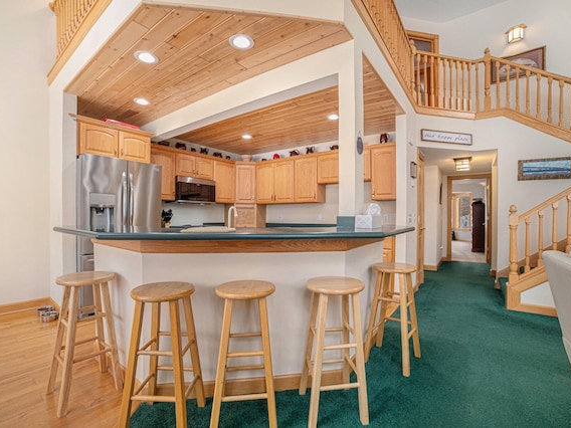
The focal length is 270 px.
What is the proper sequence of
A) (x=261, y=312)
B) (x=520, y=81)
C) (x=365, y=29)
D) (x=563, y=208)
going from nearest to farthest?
(x=261, y=312)
(x=365, y=29)
(x=563, y=208)
(x=520, y=81)

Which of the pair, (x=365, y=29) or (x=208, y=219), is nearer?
(x=365, y=29)

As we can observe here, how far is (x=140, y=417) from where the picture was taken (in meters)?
1.52

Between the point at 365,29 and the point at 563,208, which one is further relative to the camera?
the point at 563,208

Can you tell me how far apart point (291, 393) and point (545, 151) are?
16.0ft

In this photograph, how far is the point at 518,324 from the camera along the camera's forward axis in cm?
283

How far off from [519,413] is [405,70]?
3755 mm

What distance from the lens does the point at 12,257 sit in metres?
3.17

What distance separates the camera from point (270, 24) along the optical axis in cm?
191

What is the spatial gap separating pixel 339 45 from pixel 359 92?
1.29 ft

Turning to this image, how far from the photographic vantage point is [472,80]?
528 centimetres

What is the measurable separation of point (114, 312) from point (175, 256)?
73 centimetres

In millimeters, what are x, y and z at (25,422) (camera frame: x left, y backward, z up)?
(1440, -1501, -1154)

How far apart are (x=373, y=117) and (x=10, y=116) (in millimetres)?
4411

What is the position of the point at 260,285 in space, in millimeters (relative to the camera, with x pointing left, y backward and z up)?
(137, -1502, -396)

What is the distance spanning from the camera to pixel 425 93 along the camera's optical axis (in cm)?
436

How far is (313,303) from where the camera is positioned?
1694mm

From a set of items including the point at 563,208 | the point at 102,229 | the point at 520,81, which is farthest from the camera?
the point at 520,81

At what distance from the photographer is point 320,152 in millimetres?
4908

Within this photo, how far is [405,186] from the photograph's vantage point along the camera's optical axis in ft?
11.7

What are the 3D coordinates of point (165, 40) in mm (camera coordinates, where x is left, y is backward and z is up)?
(927, -2091, 1338)

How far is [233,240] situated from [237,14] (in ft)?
4.88

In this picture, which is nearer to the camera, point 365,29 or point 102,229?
point 102,229
